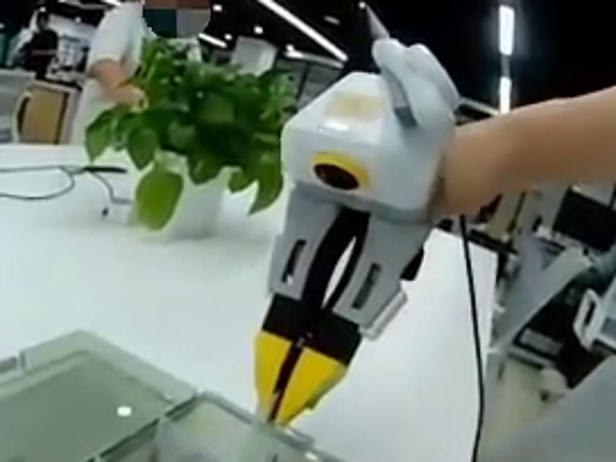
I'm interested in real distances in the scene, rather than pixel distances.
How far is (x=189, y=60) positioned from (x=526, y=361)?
2881 millimetres

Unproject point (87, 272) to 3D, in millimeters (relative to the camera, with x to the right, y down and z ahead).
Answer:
(-253, 43, 504)

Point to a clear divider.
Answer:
(270, 442)

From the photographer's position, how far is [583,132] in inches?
10.52

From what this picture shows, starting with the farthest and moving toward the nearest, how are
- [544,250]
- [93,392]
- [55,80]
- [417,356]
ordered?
[55,80] > [544,250] > [417,356] > [93,392]

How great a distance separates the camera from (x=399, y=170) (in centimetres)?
21.5

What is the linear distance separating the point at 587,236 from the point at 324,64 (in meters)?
3.54

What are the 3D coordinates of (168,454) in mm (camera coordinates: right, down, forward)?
(-86, 135, 260)

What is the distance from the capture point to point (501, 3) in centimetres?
396.1

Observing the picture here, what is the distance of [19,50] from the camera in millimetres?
3172

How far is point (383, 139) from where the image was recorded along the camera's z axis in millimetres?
206

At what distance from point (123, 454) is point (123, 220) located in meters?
0.56

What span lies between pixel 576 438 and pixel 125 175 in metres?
1.01

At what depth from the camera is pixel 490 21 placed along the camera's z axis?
4.40 m

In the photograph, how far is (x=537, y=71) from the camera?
4849 millimetres

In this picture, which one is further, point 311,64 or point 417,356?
point 311,64

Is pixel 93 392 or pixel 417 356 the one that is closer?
pixel 93 392

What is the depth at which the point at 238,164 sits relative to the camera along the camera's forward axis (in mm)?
711
